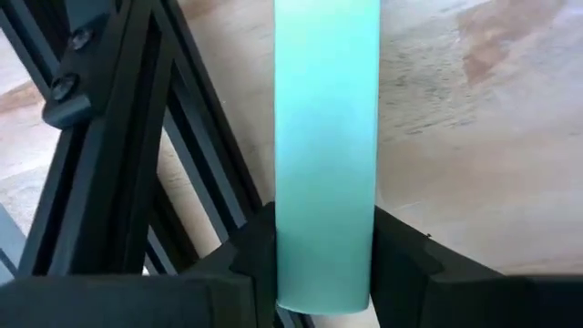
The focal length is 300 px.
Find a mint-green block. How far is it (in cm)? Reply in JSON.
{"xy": [326, 28], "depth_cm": 8.0}
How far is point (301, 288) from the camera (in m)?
0.087
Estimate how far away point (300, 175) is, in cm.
8.6
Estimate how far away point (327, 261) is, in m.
0.086
